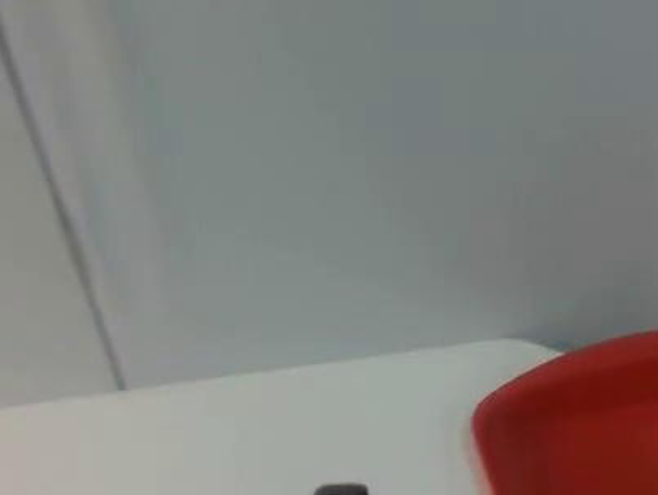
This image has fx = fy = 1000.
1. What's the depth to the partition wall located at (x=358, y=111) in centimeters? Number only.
54.0
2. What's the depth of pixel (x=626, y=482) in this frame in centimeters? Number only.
56.8
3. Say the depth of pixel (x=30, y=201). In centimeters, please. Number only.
55.9
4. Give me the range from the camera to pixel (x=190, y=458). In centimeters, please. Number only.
61.9
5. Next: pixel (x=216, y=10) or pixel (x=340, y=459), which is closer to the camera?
pixel (x=216, y=10)
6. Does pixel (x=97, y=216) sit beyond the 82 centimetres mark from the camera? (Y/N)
N.
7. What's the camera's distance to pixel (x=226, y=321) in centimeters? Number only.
63.3
